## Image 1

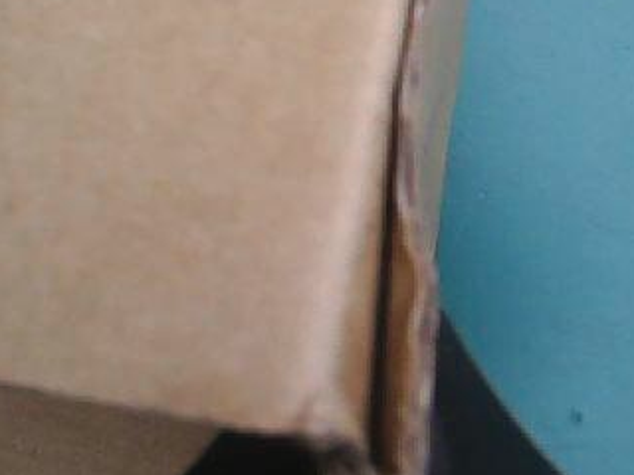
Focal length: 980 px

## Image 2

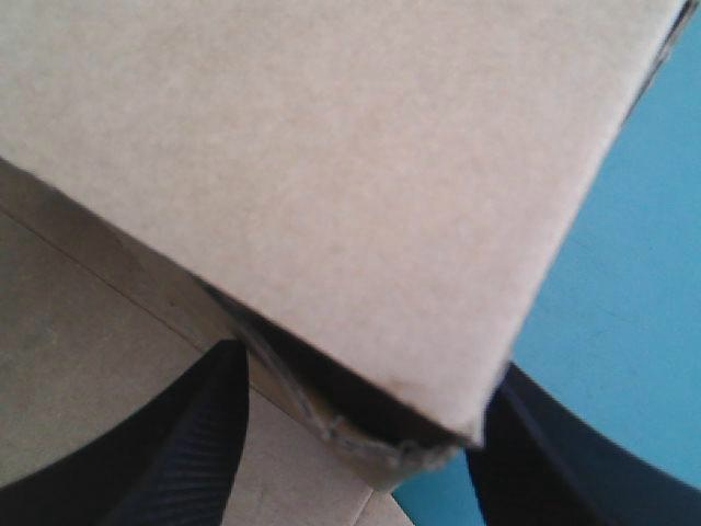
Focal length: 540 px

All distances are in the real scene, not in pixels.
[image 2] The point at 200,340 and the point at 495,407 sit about 20.4cm from each other.
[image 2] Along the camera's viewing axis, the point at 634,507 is 6.3cm out.
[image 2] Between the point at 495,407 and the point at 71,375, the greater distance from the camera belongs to the point at 71,375.
